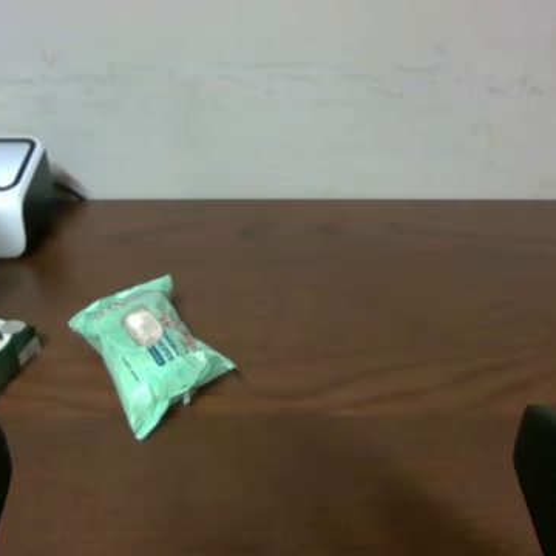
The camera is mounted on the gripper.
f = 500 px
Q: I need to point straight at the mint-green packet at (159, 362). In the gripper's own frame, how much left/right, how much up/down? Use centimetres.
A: Left 5.8 cm; down 10.8 cm
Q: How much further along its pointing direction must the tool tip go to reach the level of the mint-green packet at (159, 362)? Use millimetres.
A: 191 mm
